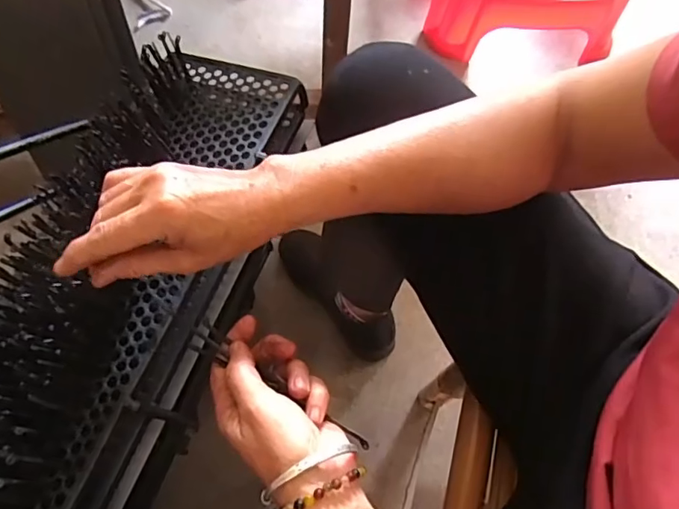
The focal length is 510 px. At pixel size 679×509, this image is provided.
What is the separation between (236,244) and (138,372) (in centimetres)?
12.5

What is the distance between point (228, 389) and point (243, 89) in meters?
0.286

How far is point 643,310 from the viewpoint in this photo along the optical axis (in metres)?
0.408

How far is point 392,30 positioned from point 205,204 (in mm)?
940

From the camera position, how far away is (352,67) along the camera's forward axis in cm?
42.8

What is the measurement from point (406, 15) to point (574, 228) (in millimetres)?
860

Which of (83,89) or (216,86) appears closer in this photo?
(216,86)

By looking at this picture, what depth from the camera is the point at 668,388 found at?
26.7 cm

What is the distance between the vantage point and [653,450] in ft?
0.856

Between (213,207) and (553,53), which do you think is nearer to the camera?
(213,207)

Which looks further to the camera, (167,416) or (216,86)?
(216,86)

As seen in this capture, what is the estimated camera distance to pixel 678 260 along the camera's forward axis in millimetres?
908

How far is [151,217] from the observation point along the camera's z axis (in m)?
0.279

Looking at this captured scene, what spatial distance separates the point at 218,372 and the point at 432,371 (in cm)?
53.1

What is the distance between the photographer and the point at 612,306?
0.412 m

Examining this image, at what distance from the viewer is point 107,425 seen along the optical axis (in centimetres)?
33.5

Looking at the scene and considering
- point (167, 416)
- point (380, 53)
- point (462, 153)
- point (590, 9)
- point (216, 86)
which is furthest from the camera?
point (590, 9)

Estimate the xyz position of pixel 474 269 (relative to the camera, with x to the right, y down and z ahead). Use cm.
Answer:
(12.0, 1.3, 45.8)

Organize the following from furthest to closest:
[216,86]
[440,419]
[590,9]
[590,9] → [440,419] → [216,86]

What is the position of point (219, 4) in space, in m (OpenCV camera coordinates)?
(-0.266, -0.551, 1.112)

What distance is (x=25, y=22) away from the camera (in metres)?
0.557

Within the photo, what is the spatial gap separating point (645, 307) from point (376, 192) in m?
0.243

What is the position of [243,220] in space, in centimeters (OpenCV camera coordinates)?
(-5.9, -2.1, 30.8)
